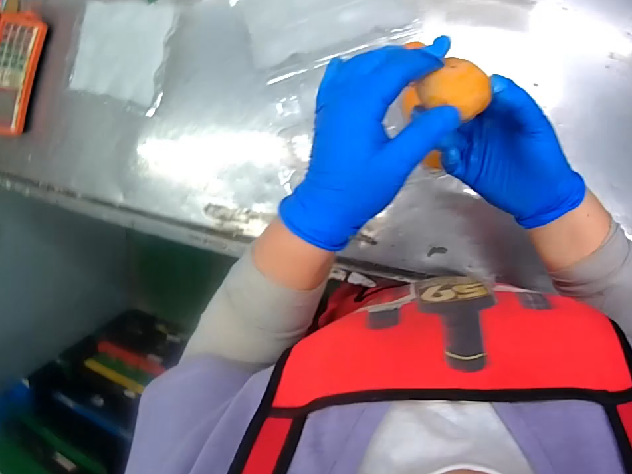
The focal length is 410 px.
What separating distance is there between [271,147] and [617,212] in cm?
46.7

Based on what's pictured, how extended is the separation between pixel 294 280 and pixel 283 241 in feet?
0.10

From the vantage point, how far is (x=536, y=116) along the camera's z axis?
26.3 centimetres

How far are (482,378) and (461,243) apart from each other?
31.7cm

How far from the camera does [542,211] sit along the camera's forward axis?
29.1cm

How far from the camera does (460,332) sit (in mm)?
240

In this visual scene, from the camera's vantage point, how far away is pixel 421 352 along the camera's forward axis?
0.762ft

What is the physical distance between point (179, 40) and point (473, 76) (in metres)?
0.41

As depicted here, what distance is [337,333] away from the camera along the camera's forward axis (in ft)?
0.89

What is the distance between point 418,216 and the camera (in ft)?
1.65

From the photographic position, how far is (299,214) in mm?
275

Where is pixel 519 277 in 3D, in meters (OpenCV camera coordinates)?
(0.271, 0.058, 0.500)

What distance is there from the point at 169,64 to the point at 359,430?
0.51 meters

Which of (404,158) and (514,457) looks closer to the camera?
(514,457)

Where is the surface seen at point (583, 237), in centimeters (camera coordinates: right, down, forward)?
(21.7, 0.3, 28.3)

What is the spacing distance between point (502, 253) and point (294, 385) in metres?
0.37

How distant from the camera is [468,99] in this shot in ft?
0.84

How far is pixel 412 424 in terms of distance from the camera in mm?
201

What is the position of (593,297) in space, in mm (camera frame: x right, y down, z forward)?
(243, 57, 299)
